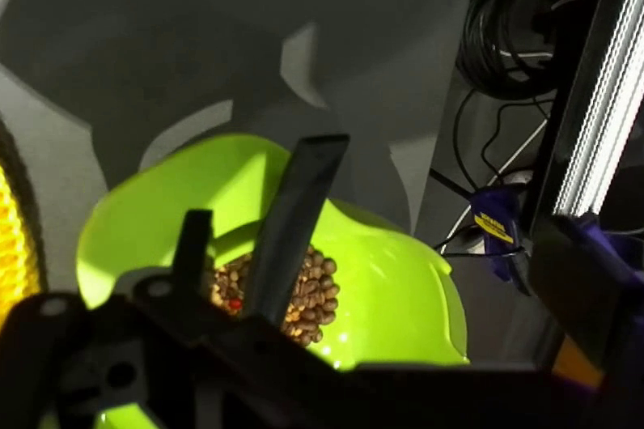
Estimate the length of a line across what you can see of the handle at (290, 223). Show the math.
Actual size ≈ 1.7 cm
Edges: (266, 214), (313, 232)
Size in the image = √((313 - 266)² + (232 - 214)²) = 50 px
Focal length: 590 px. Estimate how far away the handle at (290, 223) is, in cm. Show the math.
Distance = focal length × actual size / size in the image = 590 × 1.7 / 50 = 20.1 cm
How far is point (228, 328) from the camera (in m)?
0.096
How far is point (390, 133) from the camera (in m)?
0.330
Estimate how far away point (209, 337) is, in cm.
9.5
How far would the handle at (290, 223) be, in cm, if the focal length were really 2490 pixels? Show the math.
Distance = focal length × actual size / size in the image = 2490 × 1.7 / 50 = 84.7 cm
